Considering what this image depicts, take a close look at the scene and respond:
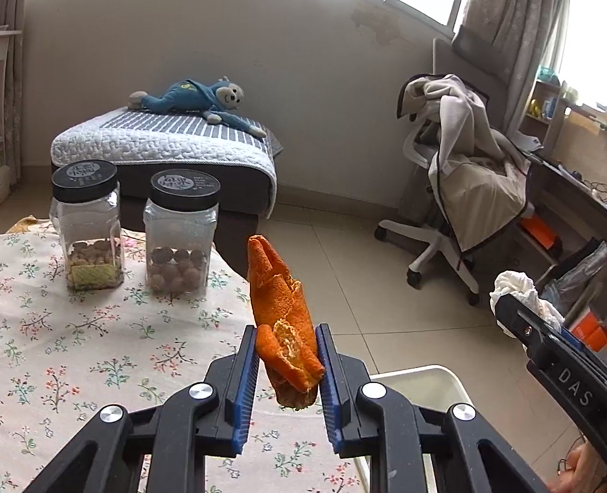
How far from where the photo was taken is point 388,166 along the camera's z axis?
4.621 feet

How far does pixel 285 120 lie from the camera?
3.852 ft

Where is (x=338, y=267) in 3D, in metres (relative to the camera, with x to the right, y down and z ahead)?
(0.129, 0.075, 1.078)

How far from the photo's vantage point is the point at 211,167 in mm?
593

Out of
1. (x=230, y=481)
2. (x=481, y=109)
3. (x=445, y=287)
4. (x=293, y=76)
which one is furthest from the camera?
(x=445, y=287)

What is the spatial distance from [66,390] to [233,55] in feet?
3.857

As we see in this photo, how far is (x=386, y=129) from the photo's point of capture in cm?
129.1

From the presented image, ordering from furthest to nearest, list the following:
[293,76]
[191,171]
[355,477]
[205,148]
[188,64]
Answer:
[293,76]
[188,64]
[205,148]
[191,171]
[355,477]

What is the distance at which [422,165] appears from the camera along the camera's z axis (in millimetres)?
1098

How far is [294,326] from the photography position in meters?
0.106

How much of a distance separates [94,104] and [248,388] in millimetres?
1326

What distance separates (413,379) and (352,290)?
582mm

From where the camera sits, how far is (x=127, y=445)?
0.180 ft

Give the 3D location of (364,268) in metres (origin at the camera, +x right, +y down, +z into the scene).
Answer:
(0.232, 0.084, 1.116)

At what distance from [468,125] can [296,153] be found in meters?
0.726

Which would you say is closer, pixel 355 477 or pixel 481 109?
pixel 355 477

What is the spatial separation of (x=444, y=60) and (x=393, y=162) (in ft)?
1.925

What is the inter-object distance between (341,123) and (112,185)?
1114 millimetres

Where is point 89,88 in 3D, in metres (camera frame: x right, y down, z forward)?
(-0.854, -0.664, 0.850)

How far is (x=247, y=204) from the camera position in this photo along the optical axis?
665 mm

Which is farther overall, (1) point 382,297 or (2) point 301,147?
(2) point 301,147

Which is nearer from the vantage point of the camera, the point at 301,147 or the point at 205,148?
the point at 205,148

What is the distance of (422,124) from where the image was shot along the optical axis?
1.117 meters
